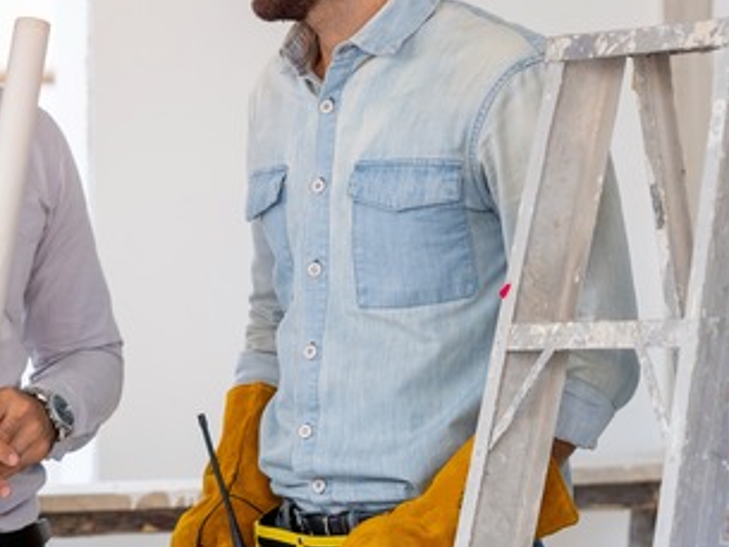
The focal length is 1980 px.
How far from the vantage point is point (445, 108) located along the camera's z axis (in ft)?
7.24

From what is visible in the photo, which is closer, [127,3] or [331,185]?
[331,185]

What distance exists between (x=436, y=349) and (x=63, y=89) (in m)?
2.14

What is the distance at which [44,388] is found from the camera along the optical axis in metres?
2.35

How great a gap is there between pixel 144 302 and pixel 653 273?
108 centimetres

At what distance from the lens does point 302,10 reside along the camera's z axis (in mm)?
2320

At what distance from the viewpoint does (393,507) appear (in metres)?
2.21

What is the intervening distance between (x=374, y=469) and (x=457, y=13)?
1.76 feet

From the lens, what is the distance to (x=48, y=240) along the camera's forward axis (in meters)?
2.46

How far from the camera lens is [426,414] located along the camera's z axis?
86.4 inches

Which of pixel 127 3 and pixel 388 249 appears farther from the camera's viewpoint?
pixel 127 3

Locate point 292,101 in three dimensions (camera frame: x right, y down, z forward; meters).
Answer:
(-0.09, -0.21, 2.35)

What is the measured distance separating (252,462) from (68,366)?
260mm

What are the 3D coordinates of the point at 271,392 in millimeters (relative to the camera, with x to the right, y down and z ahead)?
(-118, 151, 2503)

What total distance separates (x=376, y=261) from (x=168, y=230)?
6.11 feet

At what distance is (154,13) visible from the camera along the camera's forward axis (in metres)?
3.99

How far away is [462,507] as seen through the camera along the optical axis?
2026mm

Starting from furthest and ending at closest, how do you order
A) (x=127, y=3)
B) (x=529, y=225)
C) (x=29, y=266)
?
(x=127, y=3) → (x=29, y=266) → (x=529, y=225)

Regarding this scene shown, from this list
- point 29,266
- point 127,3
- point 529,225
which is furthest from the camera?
point 127,3

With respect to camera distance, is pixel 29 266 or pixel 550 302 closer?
pixel 550 302

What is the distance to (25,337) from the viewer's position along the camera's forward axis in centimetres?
251

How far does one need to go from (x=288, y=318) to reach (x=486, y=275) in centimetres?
25

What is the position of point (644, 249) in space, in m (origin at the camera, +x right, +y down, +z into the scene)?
(0.60, -0.05, 4.25)
